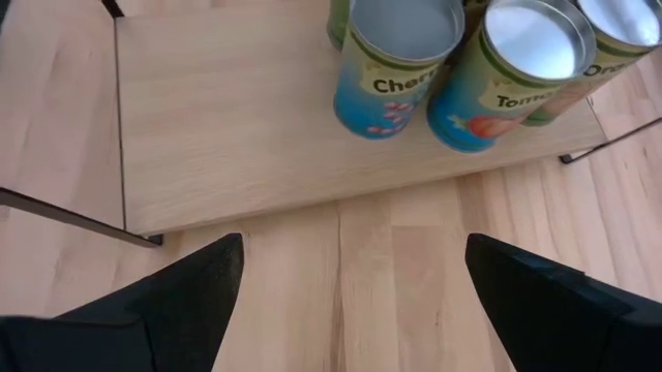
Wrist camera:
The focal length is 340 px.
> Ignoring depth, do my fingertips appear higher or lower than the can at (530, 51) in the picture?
lower
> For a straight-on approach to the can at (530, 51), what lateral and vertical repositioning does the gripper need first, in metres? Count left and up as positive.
-0.110, +0.063
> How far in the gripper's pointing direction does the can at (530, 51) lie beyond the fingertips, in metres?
0.120
